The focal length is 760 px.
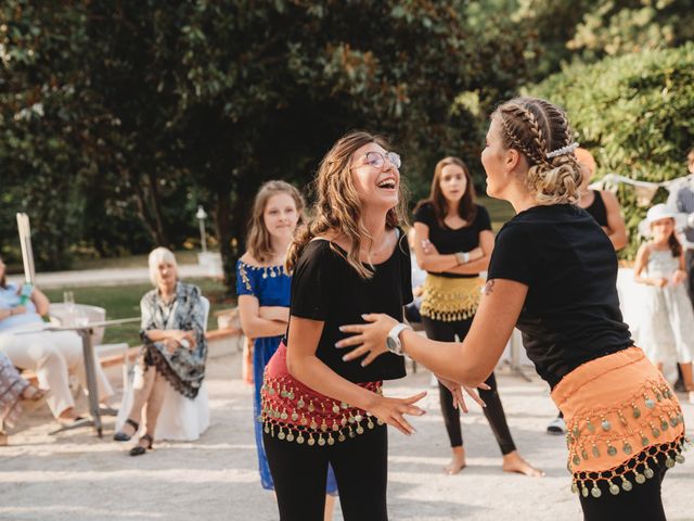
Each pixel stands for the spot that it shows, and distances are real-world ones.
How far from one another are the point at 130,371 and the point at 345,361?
5161 millimetres

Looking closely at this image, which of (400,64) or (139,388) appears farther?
(400,64)

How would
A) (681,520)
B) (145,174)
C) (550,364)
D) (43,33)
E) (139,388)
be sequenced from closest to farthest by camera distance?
(550,364), (681,520), (139,388), (43,33), (145,174)

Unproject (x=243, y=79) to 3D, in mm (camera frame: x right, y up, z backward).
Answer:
(-1351, 2355, -9945)

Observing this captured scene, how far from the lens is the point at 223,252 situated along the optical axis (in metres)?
12.6

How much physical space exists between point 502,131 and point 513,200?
200 mm

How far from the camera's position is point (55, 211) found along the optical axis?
21297mm

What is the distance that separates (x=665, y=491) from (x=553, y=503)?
655mm

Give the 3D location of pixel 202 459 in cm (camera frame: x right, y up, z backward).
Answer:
(-105, -144, -553)

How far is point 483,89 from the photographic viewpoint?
12.3 metres

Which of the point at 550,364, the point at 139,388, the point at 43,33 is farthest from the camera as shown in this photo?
the point at 43,33

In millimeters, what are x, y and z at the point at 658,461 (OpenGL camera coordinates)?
(849, -548, -2076)

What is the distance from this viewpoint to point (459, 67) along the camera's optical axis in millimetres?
10922

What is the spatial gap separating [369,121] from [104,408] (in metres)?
5.80

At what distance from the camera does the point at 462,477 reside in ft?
15.9

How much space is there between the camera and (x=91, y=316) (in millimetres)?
7434

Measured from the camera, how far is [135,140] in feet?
36.0

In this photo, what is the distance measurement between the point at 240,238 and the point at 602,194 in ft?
26.1

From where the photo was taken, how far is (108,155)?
11.0 metres

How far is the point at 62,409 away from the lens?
6484 millimetres

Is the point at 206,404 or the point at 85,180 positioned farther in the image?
the point at 85,180

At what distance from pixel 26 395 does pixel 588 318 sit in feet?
17.3

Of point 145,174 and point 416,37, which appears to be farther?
point 145,174
